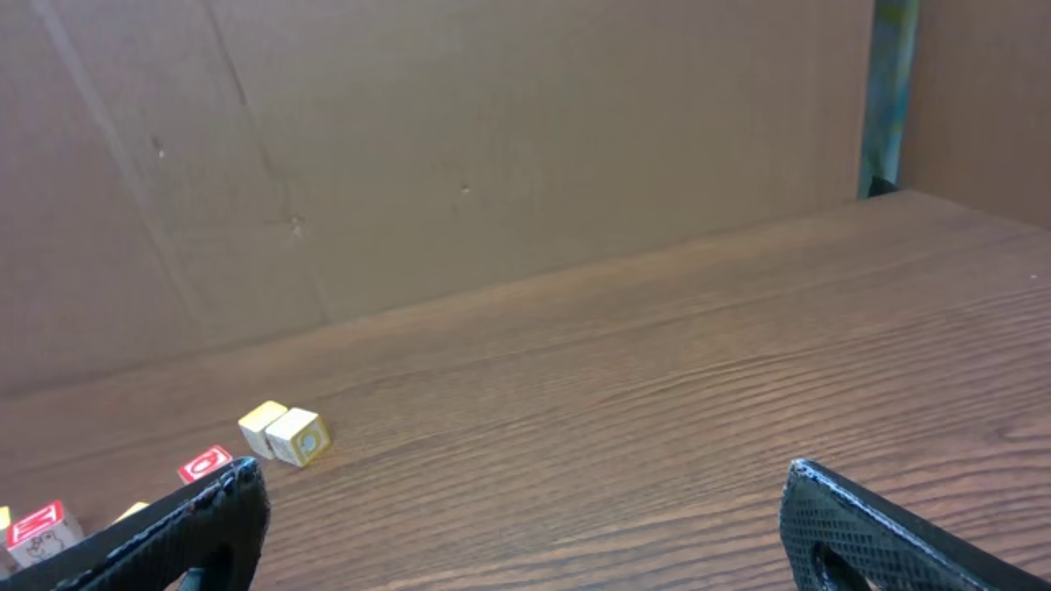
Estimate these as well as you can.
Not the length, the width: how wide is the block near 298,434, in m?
0.042 m
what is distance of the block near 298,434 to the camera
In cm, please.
39.6 cm
